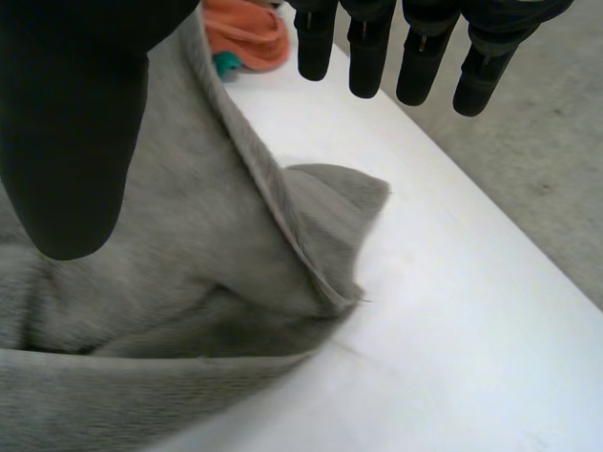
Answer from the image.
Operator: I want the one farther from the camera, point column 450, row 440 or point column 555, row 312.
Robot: point column 555, row 312
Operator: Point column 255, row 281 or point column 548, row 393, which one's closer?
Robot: point column 255, row 281
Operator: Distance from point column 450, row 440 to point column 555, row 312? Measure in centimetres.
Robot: 32 centimeters
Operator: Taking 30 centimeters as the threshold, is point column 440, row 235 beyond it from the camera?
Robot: yes
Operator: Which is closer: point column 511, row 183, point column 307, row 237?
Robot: point column 307, row 237
